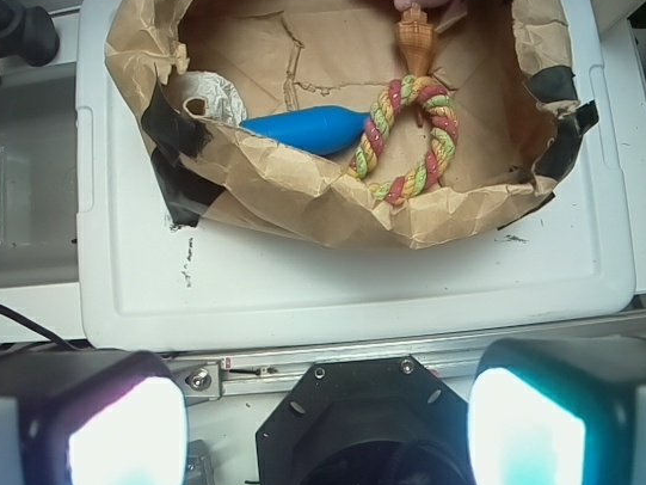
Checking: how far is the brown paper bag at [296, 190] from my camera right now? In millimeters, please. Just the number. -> 185
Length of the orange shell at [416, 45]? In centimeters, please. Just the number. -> 4.7
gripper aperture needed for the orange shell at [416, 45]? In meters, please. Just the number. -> 0.027
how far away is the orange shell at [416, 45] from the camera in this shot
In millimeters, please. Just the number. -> 270
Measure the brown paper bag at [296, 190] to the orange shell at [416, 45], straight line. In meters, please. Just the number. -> 0.161
